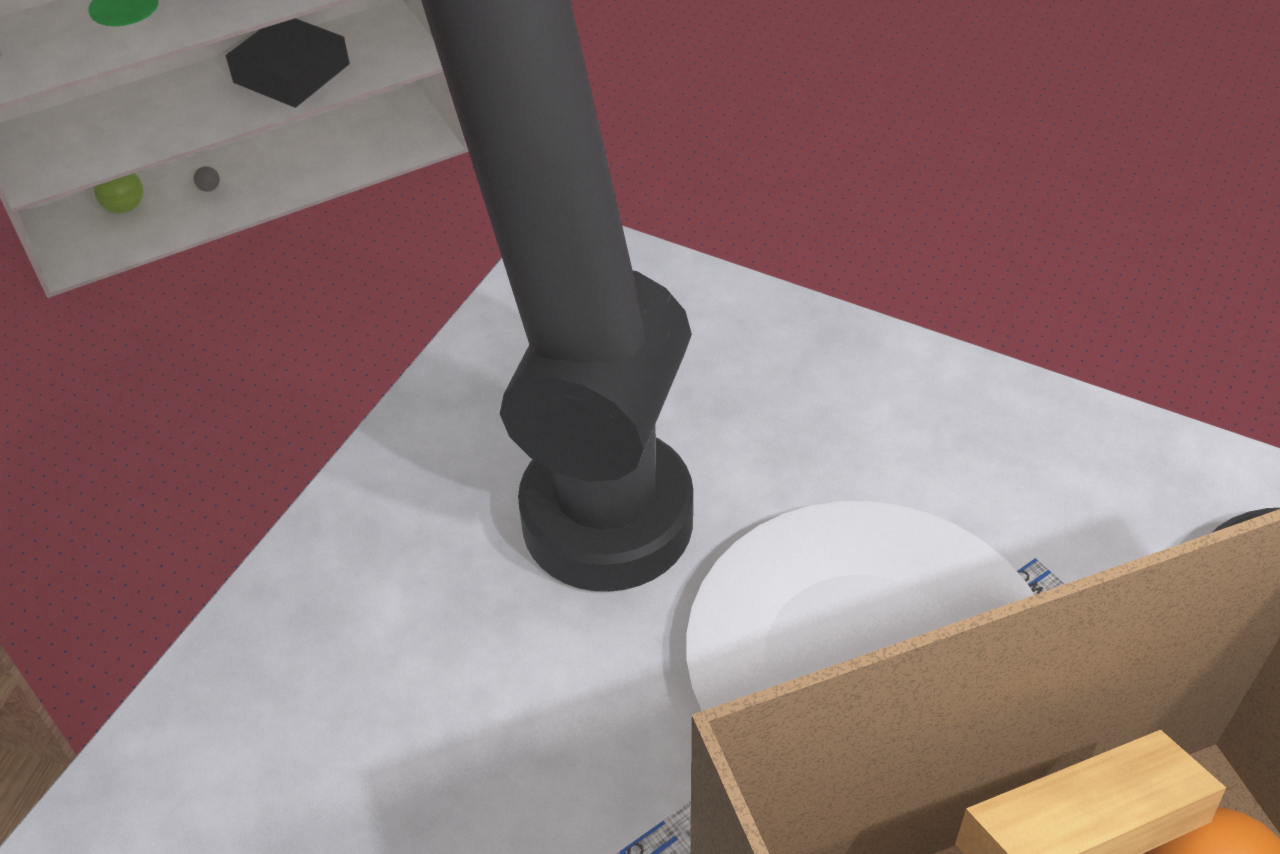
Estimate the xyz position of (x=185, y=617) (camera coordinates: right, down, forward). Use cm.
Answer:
(-60.0, 25.2, 188.3)

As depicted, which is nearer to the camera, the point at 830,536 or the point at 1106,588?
the point at 1106,588

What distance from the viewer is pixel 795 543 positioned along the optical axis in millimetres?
825

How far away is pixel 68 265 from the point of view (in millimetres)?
2323

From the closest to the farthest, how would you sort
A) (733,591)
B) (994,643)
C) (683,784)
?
(994,643) < (683,784) < (733,591)

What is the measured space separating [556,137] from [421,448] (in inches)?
12.99

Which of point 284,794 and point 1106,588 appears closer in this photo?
point 1106,588

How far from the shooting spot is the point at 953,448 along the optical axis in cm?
88.5

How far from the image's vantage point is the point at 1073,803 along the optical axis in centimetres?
58.4

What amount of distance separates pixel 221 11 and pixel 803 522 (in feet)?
5.478

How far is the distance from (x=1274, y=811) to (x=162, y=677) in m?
0.590

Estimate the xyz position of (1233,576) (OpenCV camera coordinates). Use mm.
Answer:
(248, 63, 597)

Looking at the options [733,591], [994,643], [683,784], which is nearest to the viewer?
[994,643]

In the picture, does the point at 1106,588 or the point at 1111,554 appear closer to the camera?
the point at 1106,588

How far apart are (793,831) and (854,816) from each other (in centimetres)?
3.2

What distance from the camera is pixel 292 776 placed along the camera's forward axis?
0.750m

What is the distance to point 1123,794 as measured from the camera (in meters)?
0.591

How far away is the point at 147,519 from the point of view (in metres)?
1.990

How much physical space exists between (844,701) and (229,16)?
1.897 meters

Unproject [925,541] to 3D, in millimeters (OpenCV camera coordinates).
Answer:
(165, 66, 823)

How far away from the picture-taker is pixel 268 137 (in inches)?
99.53

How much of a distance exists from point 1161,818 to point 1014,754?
82 mm

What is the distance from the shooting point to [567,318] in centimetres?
68.3
